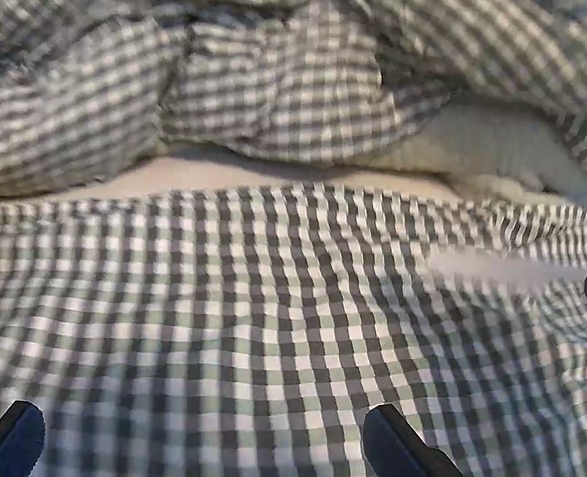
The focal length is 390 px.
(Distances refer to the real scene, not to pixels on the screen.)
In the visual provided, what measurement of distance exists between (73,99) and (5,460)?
0.311 m

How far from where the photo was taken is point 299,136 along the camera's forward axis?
0.345 metres

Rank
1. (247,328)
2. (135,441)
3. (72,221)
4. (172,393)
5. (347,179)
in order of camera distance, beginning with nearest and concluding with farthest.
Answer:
1. (135,441)
2. (172,393)
3. (247,328)
4. (72,221)
5. (347,179)

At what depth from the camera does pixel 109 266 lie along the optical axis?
0.855 ft

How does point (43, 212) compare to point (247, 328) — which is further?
point (43, 212)

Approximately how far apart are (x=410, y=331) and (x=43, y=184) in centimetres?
34.6

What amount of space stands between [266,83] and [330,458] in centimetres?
29.8

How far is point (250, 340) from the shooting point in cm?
23.1

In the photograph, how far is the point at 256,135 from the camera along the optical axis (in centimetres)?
35.3

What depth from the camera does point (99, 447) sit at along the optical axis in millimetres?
157

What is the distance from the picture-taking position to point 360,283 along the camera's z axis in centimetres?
28.6

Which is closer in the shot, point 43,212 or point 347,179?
point 43,212

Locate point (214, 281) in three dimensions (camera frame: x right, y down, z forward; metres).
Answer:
(-0.054, 0.030, 0.262)

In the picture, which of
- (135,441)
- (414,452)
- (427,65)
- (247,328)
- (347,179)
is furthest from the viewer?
(347,179)

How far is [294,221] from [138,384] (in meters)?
0.179

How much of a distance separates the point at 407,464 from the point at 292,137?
0.301 meters

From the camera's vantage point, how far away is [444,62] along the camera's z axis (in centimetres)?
29.1

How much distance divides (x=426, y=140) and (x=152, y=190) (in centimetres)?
27.9

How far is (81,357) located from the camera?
0.657 ft

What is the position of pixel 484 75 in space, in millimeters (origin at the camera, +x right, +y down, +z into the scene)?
(165, -137, 277)

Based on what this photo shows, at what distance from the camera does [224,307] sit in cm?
24.8

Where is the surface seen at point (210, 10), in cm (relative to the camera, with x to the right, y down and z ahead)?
(-6.4, -21.8, 31.8)

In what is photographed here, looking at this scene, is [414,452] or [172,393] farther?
[172,393]
